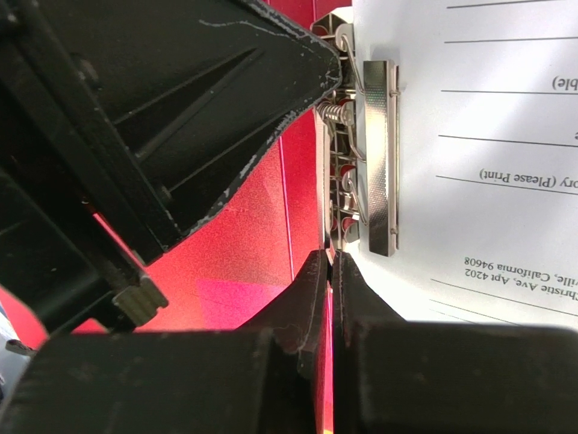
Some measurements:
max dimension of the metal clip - 7.0 cm.
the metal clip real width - 1.1 cm.
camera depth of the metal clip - 13.6 cm.
